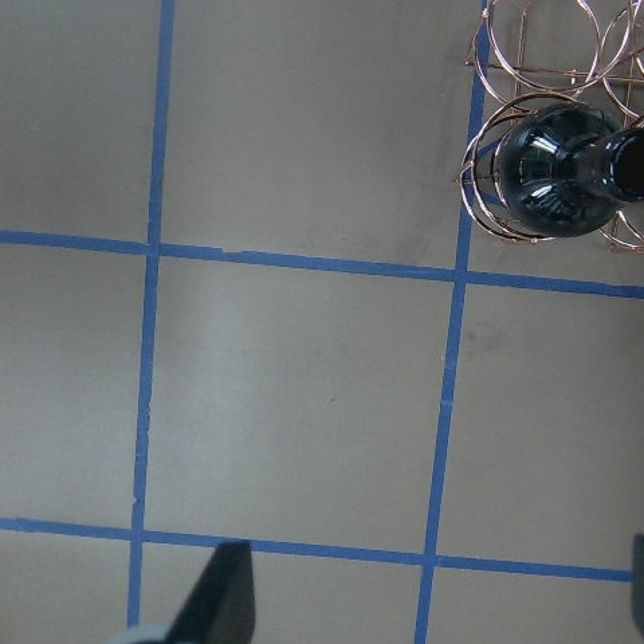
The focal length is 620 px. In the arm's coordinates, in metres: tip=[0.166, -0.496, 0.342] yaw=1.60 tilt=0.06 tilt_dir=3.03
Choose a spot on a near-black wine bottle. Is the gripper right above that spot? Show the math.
Near-black wine bottle: pixel (566, 161)
Going straight down, the gripper lands at: (404, 371)
Gap right in the image ≈ 0.075 m
Gap up in the image ≈ 0.125 m
Image right, in the arm's axes = (cos(yaw), sin(yaw)) = (cos(1.60), sin(1.60)) = (-0.029, 1.000)
Image up, in the arm's axes = (-sin(yaw), cos(yaw)) = (-1.000, -0.029)
Move = gap right × image right + gap up × image up = 0.075 × (-0.029, 1.000) + 0.125 × (-1.000, -0.029) = (-0.127, 0.071) m
Target = tip + move = (0.166, -0.496) + (-0.127, 0.071) = (0.039, -0.425) m
Length of the move = √((-0.127)² + 0.071²) = 0.145 m
Lined up (within 0.02 m)? 0.145 ≥ 0.02, so no
